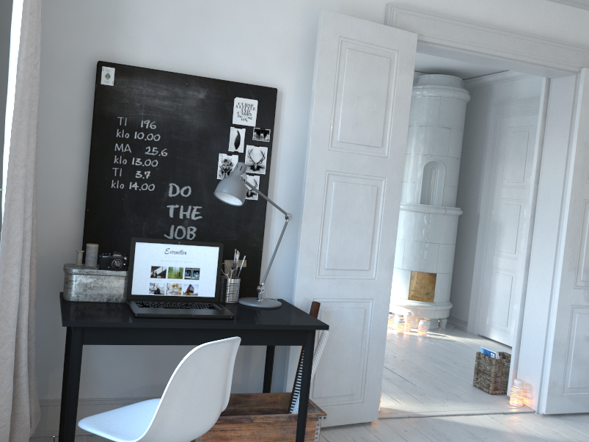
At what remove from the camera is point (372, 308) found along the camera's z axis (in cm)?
385

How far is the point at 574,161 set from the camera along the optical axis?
431cm

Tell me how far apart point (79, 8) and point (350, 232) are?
6.06ft

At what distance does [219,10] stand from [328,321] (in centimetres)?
181

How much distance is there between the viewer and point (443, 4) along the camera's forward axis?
13.0ft

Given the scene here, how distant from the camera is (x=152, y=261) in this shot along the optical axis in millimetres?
3076

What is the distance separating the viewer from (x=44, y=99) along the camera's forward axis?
321 centimetres

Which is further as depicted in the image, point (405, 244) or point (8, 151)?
point (405, 244)

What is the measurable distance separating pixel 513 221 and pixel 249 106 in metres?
3.98

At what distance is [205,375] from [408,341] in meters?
4.36

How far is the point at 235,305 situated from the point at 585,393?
8.98ft

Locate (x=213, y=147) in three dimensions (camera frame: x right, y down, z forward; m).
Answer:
(-0.43, -0.39, 3.47)

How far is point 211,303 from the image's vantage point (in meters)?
3.15

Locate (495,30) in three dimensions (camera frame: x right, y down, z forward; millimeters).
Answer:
(1255, -1189, 4061)

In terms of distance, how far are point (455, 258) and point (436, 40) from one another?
4.06 meters

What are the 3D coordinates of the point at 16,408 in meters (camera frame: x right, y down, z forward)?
(-1.13, 0.76, 2.64)

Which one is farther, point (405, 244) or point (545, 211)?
point (405, 244)

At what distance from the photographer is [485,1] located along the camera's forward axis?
4069mm

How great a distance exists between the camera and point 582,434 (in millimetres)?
4121

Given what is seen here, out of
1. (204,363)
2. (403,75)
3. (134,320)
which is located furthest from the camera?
(403,75)

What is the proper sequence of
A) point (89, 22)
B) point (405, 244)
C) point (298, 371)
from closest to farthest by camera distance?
point (89, 22)
point (298, 371)
point (405, 244)

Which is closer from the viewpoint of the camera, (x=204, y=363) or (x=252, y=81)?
(x=204, y=363)

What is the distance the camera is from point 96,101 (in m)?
3.24
